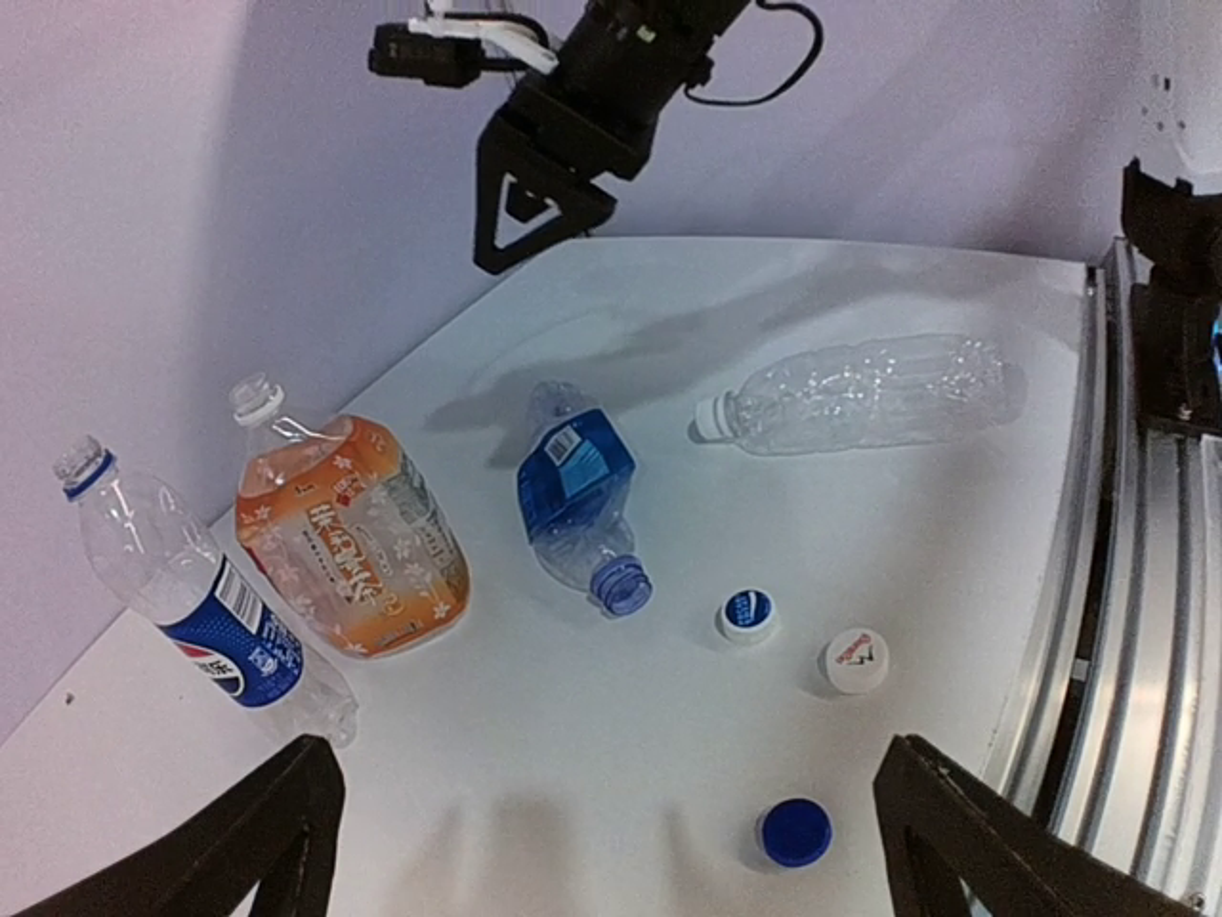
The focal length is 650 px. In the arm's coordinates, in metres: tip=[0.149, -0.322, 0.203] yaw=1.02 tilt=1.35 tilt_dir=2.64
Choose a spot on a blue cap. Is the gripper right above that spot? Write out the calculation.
Blue cap: at (795, 830)
Going straight down, the gripper lands: below the picture
Offset right in the picture ≈ 0.038 m
Offset up in the picture ≈ 0.048 m
Picture right, in the arm's axes = (cos(yaw), sin(yaw)) = (cos(1.02), sin(1.02)) = (0.523, 0.852)
Picture up, in the arm's axes = (-sin(yaw), cos(yaw)) = (-0.852, 0.523)
Move = offset right × picture right + offset up × picture up = 0.038 × (0.523, 0.852) + 0.048 × (-0.852, 0.523) = (-0.021, 0.057) m
New position = tip + move = (0.149, -0.322) + (-0.021, 0.057) = (0.128, -0.265) m
Distance to move = √((-0.021)² + 0.057²) = 0.061 m
Lined up (within 0.02 m)? 0.061 ≥ 0.02, so no
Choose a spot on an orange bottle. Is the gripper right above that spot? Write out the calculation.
Orange bottle: at (340, 524)
Going straight down, the gripper lands: below the picture
Offset right in the picture ≈ -0.181 m
Offset up in the picture ≈ 0.207 m
Picture right, in the arm's axes = (cos(yaw), sin(yaw)) = (cos(1.02), sin(1.02)) = (0.523, 0.852)
Picture up, in the arm's axes = (-sin(yaw), cos(yaw)) = (-0.852, 0.523)
Move = offset right × picture right + offset up × picture up = -0.181 × (0.523, 0.852) + 0.207 × (-0.852, 0.523) = (-0.271, -0.046) m
New position = tip + move = (0.149, -0.322) + (-0.271, -0.046) = (-0.122, -0.368) m
Distance to move = √((-0.271)² + (-0.046)²) = 0.275 m
Lined up (within 0.02 m)? 0.275 ≥ 0.02, so no
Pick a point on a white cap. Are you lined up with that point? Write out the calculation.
White cap: at (854, 658)
Going straight down, the gripper lands: below the picture
Offset right in the picture ≈ 0.081 m
Offset up in the picture ≈ 0.126 m
Picture right, in the arm's axes = (cos(yaw), sin(yaw)) = (cos(1.02), sin(1.02)) = (0.523, 0.852)
Picture up, in the arm's axes = (-sin(yaw), cos(yaw)) = (-0.852, 0.523)
Move = offset right × picture right + offset up × picture up = 0.081 × (0.523, 0.852) + 0.126 × (-0.852, 0.523) = (-0.065, 0.135) m
New position = tip + move = (0.149, -0.322) + (-0.065, 0.135) = (0.084, -0.187) m
Distance to move = √((-0.065)² + 0.135²) = 0.150 m
Lined up (within 0.02 m)? 0.150 ≥ 0.02, so no
